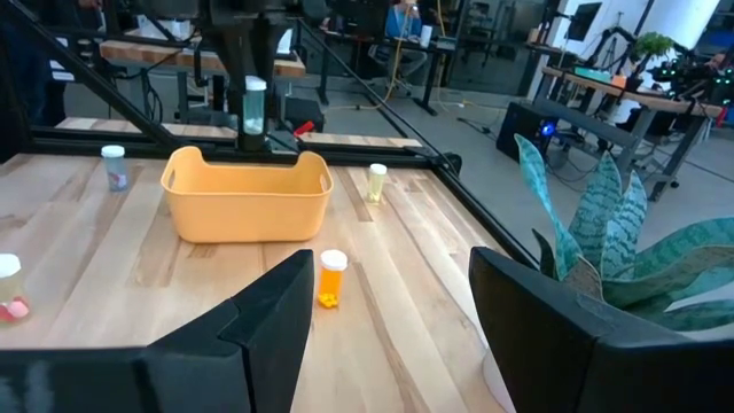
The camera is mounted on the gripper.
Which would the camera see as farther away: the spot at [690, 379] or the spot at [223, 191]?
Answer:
spot at [223, 191]
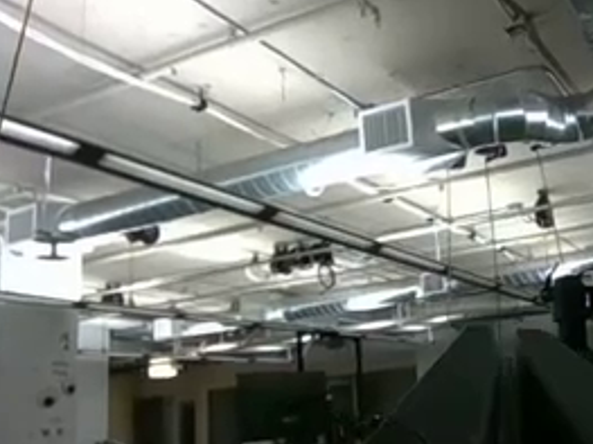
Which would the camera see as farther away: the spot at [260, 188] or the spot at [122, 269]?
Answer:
spot at [122, 269]
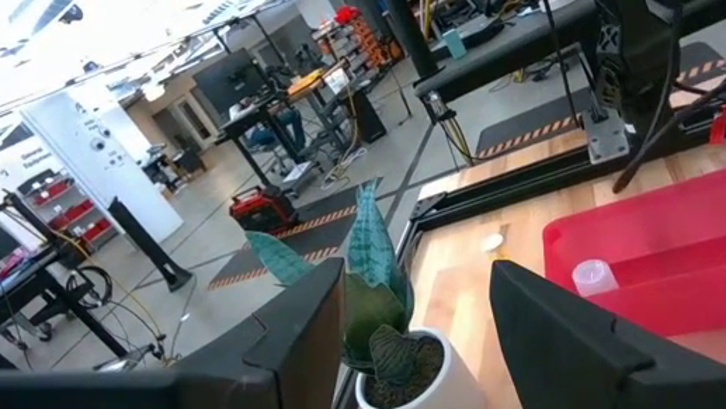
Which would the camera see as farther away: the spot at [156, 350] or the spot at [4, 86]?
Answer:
spot at [4, 86]
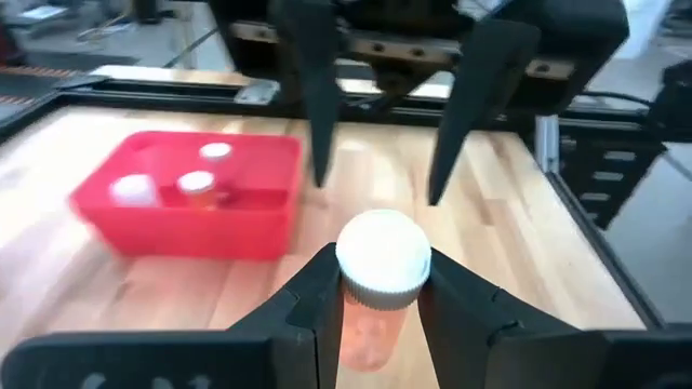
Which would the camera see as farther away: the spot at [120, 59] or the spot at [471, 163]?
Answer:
spot at [120, 59]
